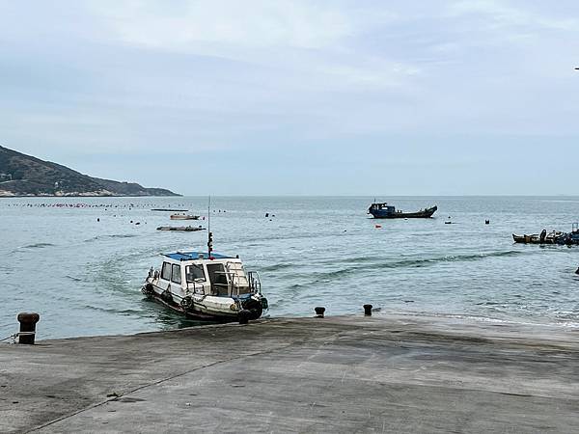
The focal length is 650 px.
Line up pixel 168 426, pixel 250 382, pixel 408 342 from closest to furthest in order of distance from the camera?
pixel 168 426 → pixel 250 382 → pixel 408 342

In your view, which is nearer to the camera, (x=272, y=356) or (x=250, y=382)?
(x=250, y=382)

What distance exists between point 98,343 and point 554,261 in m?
48.0

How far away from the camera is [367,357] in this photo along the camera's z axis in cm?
1393

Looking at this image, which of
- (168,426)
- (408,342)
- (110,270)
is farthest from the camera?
(110,270)

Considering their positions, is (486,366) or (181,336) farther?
(181,336)

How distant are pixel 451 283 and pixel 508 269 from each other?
1020 cm

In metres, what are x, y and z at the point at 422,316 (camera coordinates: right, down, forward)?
(5.48, 4.13, 27.00)

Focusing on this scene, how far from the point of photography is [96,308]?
32625mm

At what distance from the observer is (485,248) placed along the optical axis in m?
69.8

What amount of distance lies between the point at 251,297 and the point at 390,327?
308 inches

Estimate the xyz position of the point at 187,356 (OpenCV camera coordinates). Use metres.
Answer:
(-2.13, 2.92, 13.66)

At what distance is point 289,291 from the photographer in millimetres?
38531

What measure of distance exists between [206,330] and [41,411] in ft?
31.7

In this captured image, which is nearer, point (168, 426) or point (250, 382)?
point (168, 426)

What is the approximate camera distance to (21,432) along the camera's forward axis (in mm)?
8133

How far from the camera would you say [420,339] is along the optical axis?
17219 millimetres

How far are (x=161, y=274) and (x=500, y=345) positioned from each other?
65.6 ft

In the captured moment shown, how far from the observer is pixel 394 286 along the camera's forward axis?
131ft

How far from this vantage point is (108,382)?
11.0 meters

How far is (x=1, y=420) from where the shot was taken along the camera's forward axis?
8.61 metres

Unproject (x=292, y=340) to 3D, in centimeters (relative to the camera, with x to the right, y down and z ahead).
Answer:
(8, 310, 1634)

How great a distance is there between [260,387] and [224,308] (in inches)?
632
